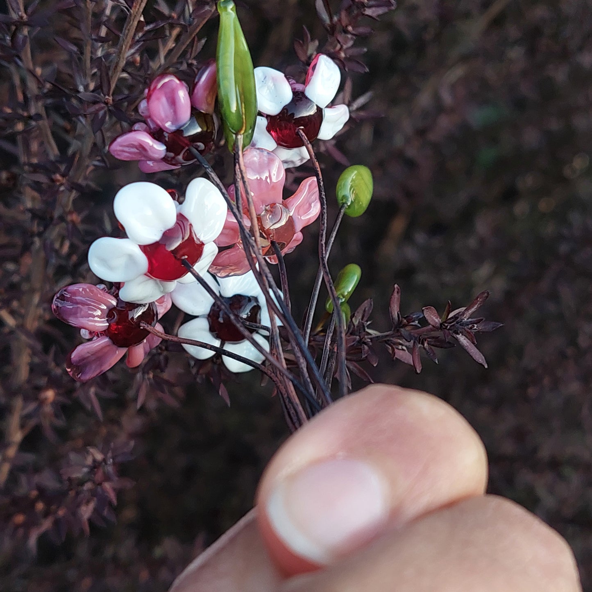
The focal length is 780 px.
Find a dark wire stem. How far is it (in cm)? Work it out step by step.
Position in the image: (268, 277)
Opposite edges: (238, 135), (312, 395)
Span in the image = √((312 − 238)² + (395 − 135)²) = 270 px
Real span ≈ 3.5 cm
Depth = focal length × real span ÷ span in the image = 780 × 3.5 ÷ 270 = 10.1 cm
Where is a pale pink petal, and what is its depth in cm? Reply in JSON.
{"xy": [264, 177], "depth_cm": 10.7}
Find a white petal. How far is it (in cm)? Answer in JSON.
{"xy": [204, 209], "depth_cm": 10.0}
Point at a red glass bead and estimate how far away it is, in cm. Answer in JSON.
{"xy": [173, 251], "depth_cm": 9.9}
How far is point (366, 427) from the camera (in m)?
0.091
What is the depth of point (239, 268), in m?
0.112
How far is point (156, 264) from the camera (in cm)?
10.0
